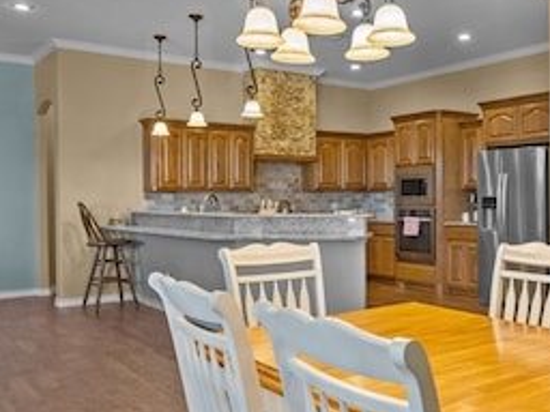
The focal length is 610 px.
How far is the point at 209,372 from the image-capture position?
1494mm

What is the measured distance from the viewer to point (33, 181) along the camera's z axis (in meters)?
7.86

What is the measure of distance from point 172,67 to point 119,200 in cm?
168

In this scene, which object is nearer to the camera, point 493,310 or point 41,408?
point 493,310

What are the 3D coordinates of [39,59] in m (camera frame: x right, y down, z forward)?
(-2.66, -1.72, 7.66)

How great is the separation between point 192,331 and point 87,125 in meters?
5.92

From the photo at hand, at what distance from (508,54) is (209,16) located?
3498 millimetres

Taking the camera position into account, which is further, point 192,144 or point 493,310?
point 192,144

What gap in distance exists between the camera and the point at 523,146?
5812 millimetres

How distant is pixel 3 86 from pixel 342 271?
492 cm

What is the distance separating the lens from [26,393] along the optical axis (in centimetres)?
403

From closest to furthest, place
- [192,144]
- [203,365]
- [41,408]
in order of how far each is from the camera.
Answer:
1. [203,365]
2. [41,408]
3. [192,144]

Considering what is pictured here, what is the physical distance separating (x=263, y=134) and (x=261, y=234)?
3018 millimetres

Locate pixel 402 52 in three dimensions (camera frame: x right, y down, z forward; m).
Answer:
(1.56, -1.84, 7.11)

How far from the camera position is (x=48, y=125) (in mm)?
7701

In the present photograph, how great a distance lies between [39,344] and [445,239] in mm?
4369

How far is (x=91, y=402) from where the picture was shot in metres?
3.79

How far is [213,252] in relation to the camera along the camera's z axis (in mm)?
5591

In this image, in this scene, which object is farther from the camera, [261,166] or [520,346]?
[261,166]

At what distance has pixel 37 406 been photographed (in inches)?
149

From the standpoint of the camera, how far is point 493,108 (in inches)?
247

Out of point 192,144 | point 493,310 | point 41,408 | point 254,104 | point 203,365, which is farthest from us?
point 192,144

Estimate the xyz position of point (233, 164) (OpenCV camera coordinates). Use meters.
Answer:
(-0.46, -0.52, 7.75)
